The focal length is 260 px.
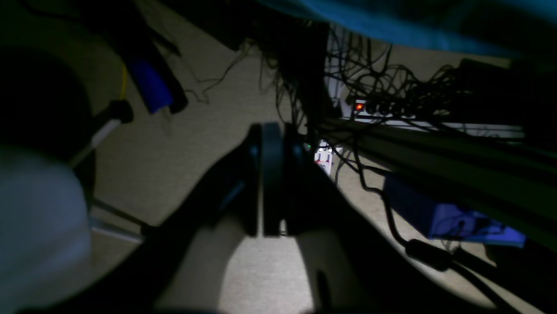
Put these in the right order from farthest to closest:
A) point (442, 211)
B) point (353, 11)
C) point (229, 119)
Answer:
point (229, 119)
point (442, 211)
point (353, 11)

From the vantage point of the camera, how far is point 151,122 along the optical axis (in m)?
0.913

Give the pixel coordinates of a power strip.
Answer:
(392, 114)

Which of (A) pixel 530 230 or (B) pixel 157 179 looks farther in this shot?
(B) pixel 157 179

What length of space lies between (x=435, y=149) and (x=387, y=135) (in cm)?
10.1

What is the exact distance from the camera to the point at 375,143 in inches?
16.14

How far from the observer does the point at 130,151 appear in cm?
92.5

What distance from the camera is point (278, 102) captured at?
0.908m

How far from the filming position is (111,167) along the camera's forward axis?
0.931 m

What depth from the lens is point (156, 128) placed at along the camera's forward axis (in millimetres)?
916

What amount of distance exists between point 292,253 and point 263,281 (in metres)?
0.166

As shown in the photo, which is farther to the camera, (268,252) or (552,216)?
(268,252)

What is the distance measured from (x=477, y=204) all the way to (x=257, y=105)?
762 mm

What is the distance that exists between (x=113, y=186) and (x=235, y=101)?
54.8cm

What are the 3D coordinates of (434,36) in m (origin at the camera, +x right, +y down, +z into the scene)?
(0.099, -0.077, 0.171)

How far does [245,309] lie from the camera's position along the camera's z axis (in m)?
1.028

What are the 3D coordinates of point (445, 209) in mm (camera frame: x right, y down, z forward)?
(156, 49, 246)

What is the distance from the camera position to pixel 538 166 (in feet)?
0.606
